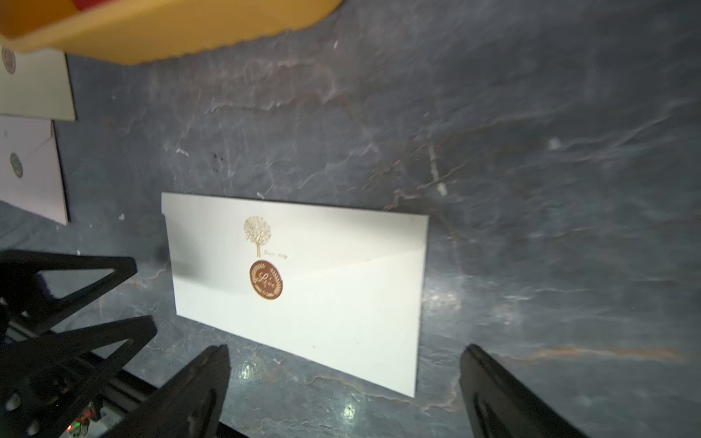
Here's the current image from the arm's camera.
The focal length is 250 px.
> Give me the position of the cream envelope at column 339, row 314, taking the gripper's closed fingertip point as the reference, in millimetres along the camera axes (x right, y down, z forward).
(-4, 11, 73)
